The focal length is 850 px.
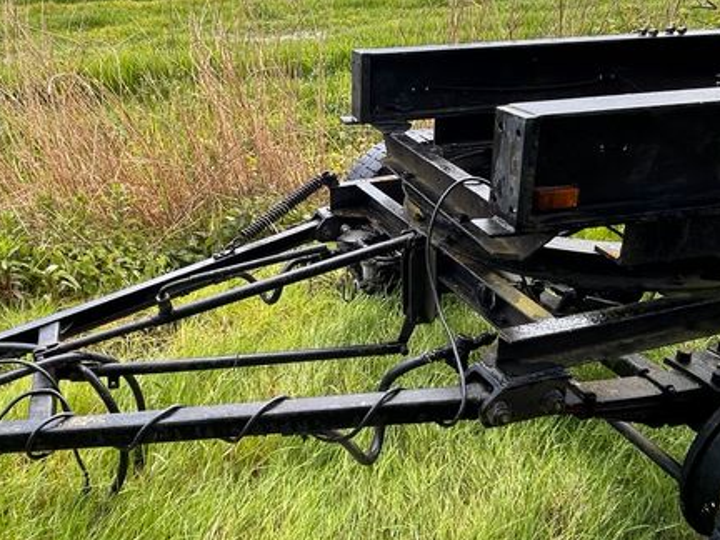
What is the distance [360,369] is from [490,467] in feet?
2.43

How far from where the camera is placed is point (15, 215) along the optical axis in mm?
4277

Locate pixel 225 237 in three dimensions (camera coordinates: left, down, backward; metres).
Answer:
(0.75, -0.19, -4.64)

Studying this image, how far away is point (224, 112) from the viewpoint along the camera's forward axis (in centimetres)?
481

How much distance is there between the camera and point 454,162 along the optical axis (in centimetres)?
257

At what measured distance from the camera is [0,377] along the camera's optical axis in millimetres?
2142

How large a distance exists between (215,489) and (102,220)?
243 cm

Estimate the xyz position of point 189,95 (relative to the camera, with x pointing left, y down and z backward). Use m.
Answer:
(1.12, -1.14, -5.40)

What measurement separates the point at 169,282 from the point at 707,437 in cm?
148

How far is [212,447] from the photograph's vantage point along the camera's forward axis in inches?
105

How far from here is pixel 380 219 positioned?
258cm

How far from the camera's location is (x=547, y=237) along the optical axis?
1.64 metres

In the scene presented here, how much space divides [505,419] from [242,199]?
3.38 m

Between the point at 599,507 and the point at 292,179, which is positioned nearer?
the point at 599,507

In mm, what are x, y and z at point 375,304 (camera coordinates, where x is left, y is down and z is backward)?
(-58, 141, -3684)

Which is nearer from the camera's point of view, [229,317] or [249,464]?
[249,464]

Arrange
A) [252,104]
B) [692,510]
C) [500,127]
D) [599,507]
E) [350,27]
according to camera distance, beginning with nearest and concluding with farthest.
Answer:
[500,127]
[692,510]
[599,507]
[252,104]
[350,27]

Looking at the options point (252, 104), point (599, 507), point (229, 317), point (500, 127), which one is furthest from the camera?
point (252, 104)

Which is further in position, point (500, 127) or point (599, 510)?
point (599, 510)

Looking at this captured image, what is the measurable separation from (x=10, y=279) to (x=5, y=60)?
1.54 m

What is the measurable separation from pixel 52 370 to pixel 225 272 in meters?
0.64

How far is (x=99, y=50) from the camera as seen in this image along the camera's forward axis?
23.9ft

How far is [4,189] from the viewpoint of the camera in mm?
4527
